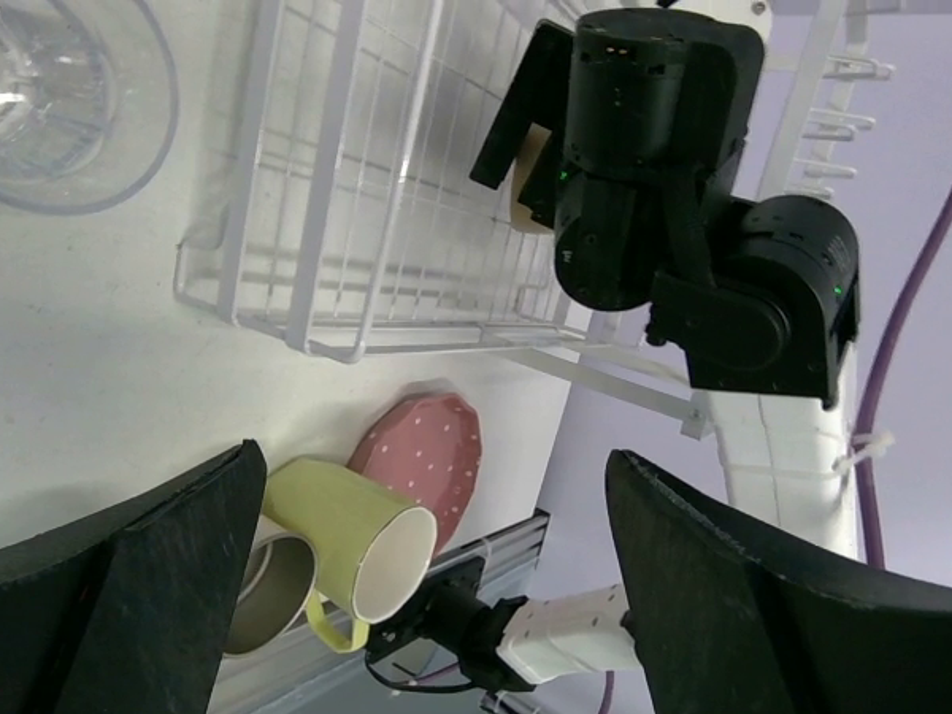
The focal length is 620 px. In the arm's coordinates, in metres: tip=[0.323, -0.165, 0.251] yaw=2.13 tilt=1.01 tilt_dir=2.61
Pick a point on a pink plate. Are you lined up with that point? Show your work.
Pink plate: pixel (422, 451)
Where the gripper would land if lowered straight down: (4, 275)
Offset right in the picture: about 0.283 m
Offset up in the picture: about -0.241 m
Picture right, in the arm's axes = (cos(yaw), sin(yaw)) = (cos(2.13), sin(2.13)) = (-0.531, 0.848)
Picture up, in the arm's axes = (-sin(yaw), cos(yaw)) = (-0.848, -0.531)
Move = offset right * picture right + offset up * picture up = 0.283 * (-0.531, 0.848) + (-0.241) * (-0.848, -0.531) = (0.054, 0.368) m
Goal = tip + move = (0.323, -0.165) + (0.054, 0.368) = (0.377, 0.203) m
Distance to move = sqrt(0.054^2 + 0.368^2) = 0.372 m
Lined up (within 0.02 m)? 0.372 >= 0.02, so no
